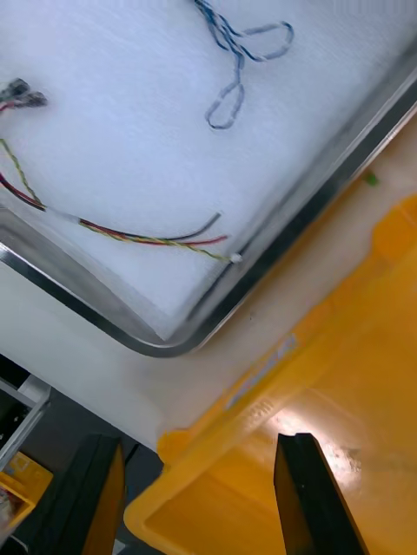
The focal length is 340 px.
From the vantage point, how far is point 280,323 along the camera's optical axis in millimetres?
237

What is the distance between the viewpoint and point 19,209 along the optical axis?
0.753 ft

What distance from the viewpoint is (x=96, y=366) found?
0.282 metres

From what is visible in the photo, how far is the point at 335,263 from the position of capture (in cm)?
21.4

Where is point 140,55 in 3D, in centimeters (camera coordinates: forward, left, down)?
(18.2, 3.3, -11.9)

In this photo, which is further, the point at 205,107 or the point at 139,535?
the point at 139,535

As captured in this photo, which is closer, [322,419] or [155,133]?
[155,133]

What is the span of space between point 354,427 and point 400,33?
24.9 cm

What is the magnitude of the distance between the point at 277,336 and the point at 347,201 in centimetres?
10.1

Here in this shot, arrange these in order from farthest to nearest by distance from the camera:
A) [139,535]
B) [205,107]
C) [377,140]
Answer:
[139,535]
[205,107]
[377,140]

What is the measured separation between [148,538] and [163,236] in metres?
0.219

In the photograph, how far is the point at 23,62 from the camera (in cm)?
19.3

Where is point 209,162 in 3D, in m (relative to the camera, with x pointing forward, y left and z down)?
(0.196, -0.005, -0.066)

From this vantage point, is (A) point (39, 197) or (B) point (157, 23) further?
(A) point (39, 197)

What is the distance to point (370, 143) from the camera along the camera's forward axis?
157mm

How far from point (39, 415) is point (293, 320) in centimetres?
50.0

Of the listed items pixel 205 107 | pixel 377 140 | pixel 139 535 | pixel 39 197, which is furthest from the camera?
pixel 139 535

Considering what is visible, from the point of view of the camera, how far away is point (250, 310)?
23.7cm

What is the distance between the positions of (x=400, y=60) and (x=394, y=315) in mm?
143

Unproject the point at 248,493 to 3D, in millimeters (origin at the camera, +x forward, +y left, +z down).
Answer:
(305, -43, 195)

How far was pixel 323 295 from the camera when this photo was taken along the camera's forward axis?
0.734ft

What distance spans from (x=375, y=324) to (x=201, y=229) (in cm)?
11.0

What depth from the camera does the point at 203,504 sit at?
0.281 metres
